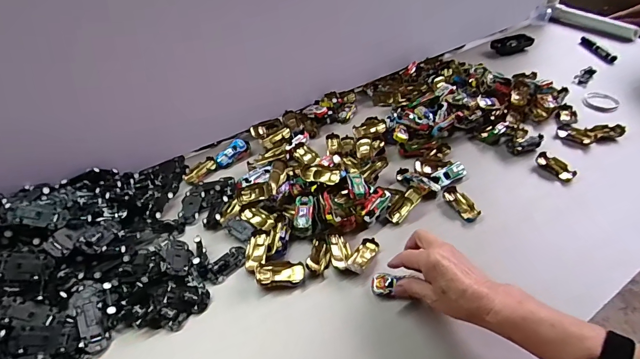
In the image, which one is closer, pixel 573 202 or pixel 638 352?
pixel 638 352

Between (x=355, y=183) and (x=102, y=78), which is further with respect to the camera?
(x=102, y=78)

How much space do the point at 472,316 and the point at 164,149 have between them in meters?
1.179

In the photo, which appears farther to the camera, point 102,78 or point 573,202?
point 102,78

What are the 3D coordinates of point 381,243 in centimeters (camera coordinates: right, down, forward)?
(8.9, 9.2, 52.6)

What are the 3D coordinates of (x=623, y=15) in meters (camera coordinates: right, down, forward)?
(1.216, -0.658, 1.468)

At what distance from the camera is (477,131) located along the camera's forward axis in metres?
0.697

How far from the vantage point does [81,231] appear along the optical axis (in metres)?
0.493

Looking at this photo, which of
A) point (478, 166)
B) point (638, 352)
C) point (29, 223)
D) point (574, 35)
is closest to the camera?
point (638, 352)

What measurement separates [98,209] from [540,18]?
113.5 centimetres

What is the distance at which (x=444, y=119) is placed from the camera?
676mm

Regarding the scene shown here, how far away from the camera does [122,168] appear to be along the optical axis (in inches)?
49.45

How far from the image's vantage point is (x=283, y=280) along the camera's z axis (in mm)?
481

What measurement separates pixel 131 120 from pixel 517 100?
1148 millimetres

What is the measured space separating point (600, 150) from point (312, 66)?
2.768ft

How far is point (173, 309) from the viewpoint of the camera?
0.455 m

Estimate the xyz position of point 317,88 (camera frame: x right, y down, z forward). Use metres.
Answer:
(-0.009, -0.307, 1.237)

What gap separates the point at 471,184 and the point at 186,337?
552mm

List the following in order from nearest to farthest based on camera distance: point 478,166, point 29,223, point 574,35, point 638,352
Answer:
point 638,352
point 29,223
point 478,166
point 574,35

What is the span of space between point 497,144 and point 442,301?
39.2 cm

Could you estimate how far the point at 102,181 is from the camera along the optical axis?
0.577 meters

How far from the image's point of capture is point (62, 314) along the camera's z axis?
1.446ft

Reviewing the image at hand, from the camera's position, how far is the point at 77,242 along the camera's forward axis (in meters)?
0.479
